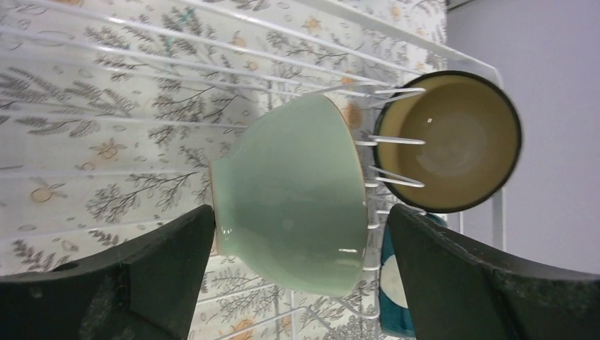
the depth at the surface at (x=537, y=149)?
41.9 cm.
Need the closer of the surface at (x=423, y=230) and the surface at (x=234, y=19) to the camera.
The surface at (x=423, y=230).
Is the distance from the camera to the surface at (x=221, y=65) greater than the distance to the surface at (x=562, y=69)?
No.
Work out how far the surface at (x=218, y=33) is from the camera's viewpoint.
24.1 cm.
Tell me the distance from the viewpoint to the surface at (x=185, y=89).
22.5 cm.
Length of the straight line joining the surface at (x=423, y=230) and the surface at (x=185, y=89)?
19.3 cm.
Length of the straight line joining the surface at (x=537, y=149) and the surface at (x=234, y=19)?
42.7 cm.
